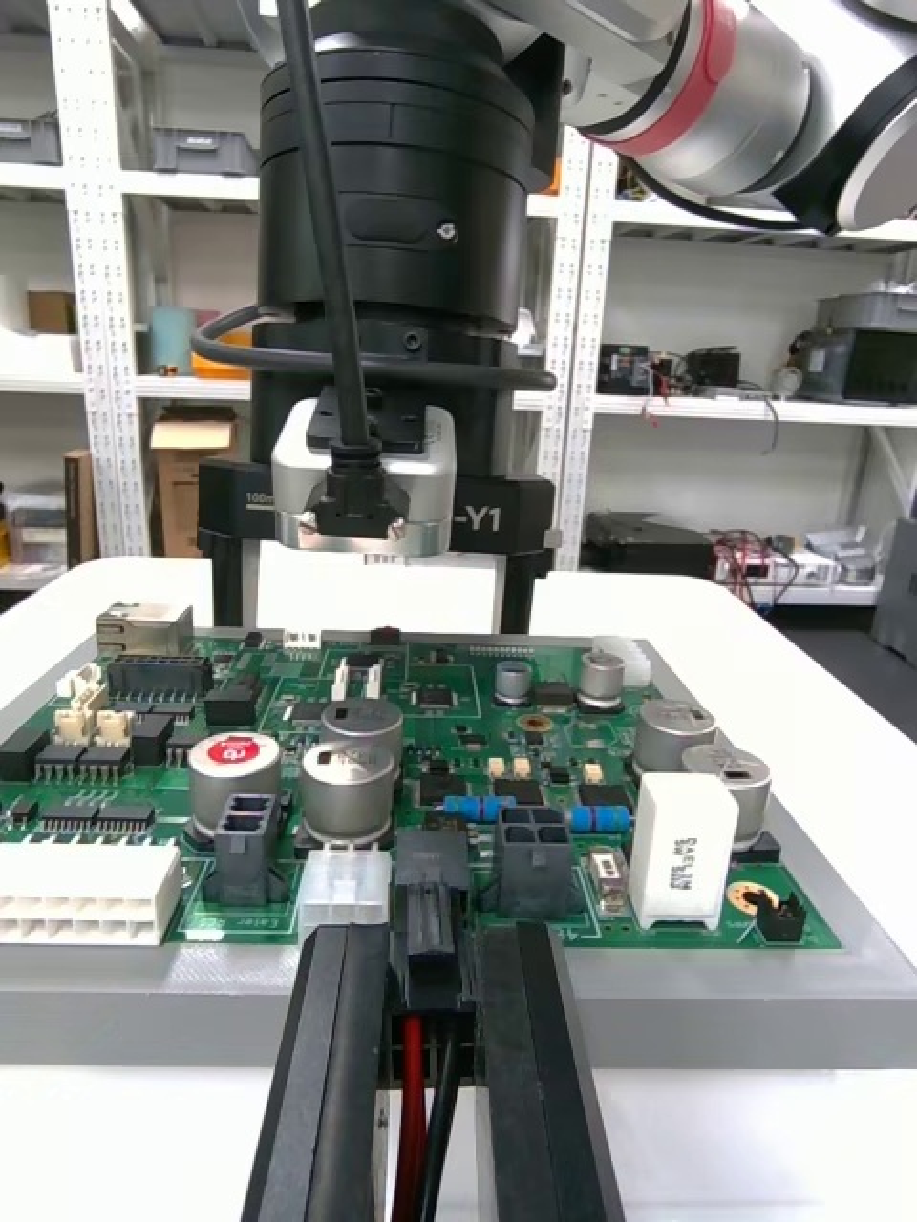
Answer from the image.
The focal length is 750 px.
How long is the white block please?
2.8 centimetres
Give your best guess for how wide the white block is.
1.9 centimetres
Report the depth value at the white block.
13.9 centimetres
